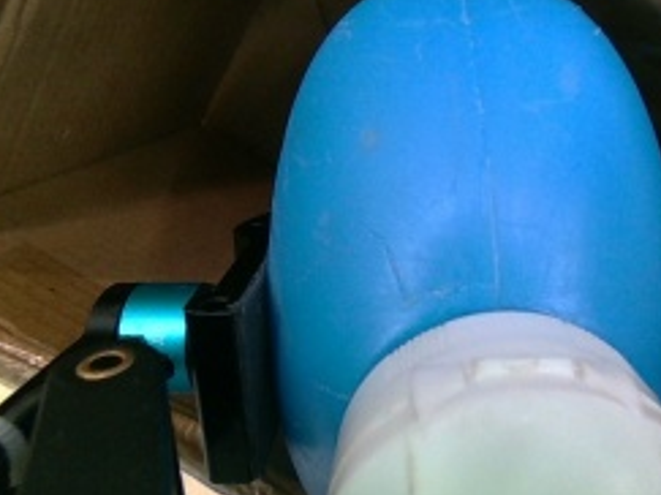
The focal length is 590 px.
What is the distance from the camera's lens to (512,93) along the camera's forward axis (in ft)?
0.243

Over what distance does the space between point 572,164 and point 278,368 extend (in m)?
0.049

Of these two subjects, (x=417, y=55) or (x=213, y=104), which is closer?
(x=417, y=55)

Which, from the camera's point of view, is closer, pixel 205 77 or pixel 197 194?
pixel 197 194

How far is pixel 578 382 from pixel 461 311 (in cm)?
1.8

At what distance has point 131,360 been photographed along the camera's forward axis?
7.4cm

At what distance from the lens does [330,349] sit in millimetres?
77

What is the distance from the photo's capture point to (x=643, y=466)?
0.158ft

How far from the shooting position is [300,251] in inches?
3.20

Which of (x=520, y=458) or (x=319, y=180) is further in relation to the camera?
(x=319, y=180)

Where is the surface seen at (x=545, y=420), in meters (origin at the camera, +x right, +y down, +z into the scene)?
(0.019, 0.015, 0.051)

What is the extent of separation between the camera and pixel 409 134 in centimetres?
7.5

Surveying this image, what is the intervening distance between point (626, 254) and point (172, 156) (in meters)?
0.162

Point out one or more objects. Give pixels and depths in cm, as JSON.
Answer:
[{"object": "white cap", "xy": [526, 455], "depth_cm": 5.0}]

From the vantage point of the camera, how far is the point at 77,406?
0.067 m

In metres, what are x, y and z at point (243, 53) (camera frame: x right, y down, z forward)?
(-0.033, -0.075, 0.234)

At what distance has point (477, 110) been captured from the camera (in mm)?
74

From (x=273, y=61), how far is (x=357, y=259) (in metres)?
0.177
